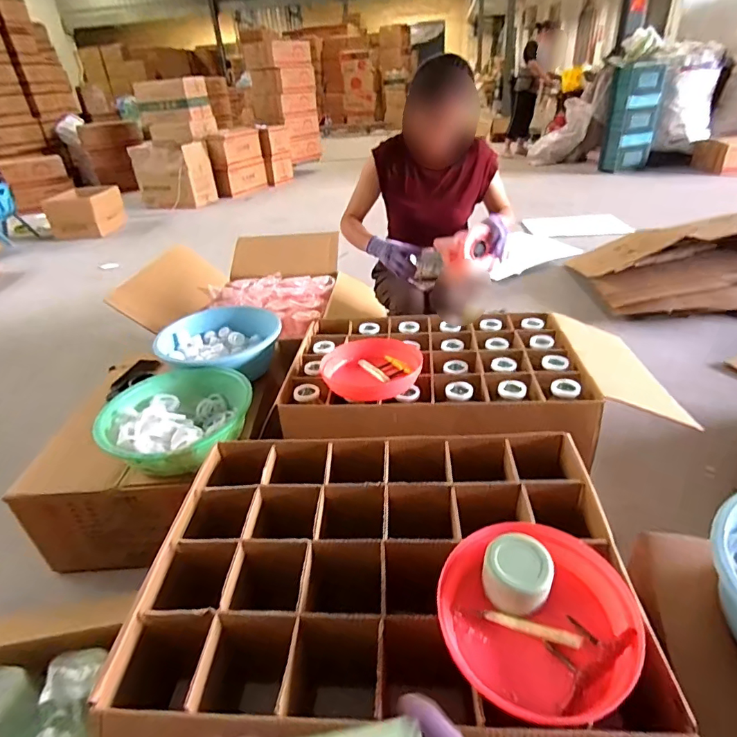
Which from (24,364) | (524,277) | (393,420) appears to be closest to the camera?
(393,420)

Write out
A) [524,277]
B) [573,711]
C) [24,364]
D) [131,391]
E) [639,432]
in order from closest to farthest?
1. [573,711]
2. [131,391]
3. [639,432]
4. [24,364]
5. [524,277]

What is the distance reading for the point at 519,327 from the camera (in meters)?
1.276

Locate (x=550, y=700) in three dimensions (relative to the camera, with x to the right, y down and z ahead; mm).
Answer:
(205, 374, 522)

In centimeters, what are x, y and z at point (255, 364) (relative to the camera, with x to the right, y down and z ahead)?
(-32.3, -1.1, 132.0)

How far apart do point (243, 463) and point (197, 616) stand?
325 mm

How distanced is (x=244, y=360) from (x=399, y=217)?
0.726m

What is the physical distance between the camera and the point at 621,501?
4.679 ft

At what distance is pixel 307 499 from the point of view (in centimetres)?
83.3

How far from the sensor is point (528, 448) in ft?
2.895

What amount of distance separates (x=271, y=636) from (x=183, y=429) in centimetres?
52.3

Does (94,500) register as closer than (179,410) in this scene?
Yes

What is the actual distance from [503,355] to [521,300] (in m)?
1.501

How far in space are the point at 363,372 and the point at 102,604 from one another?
0.780 metres

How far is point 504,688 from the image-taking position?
1.773ft

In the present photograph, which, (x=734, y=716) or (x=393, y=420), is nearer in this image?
(x=734, y=716)

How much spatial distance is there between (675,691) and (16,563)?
1316mm

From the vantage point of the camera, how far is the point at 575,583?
61.6cm

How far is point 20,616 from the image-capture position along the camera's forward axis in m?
1.003

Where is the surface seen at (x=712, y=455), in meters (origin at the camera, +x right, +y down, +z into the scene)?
(1.029, 0.260, 1.387)

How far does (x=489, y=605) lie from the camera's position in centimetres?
59.6

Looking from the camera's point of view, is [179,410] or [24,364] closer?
[179,410]

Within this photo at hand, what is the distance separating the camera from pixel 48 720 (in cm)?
67.3
